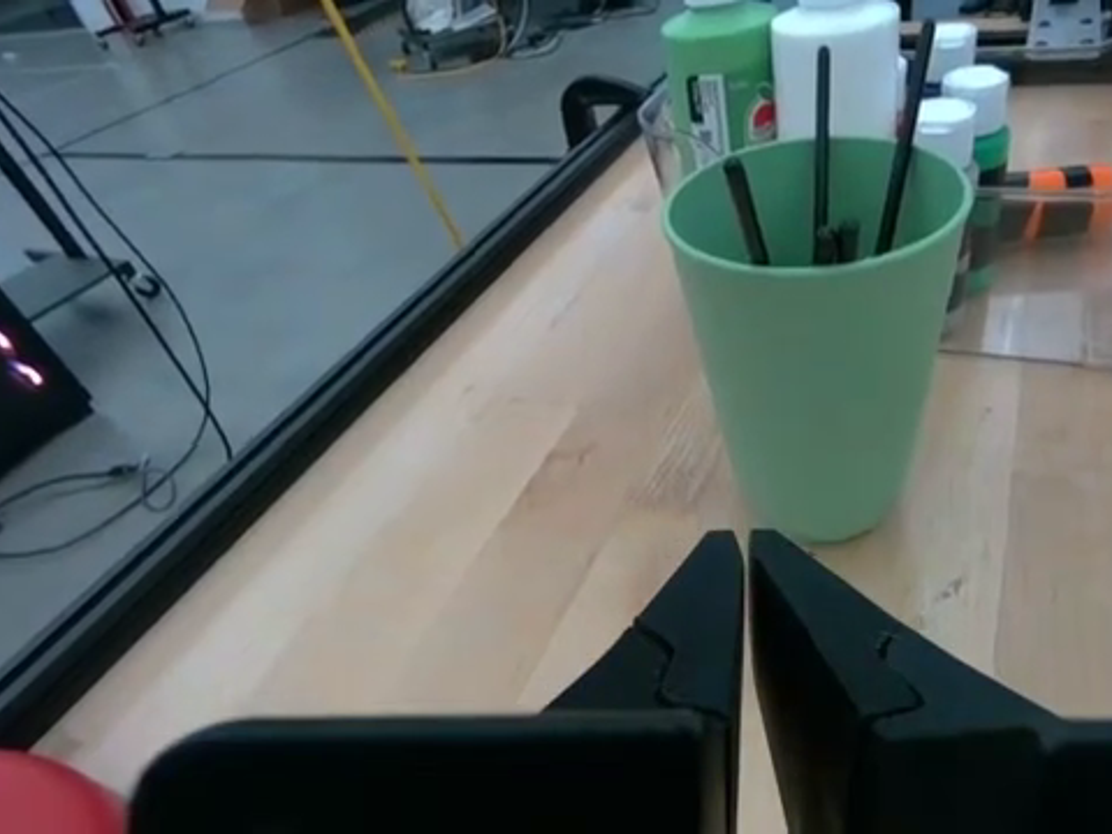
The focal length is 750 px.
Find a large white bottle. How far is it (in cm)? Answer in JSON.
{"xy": [858, 77], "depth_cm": 28.0}
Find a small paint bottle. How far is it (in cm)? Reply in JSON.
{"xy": [976, 82], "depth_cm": 31.4}
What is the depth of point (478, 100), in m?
3.596
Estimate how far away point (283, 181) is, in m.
3.188
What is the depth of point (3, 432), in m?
1.939
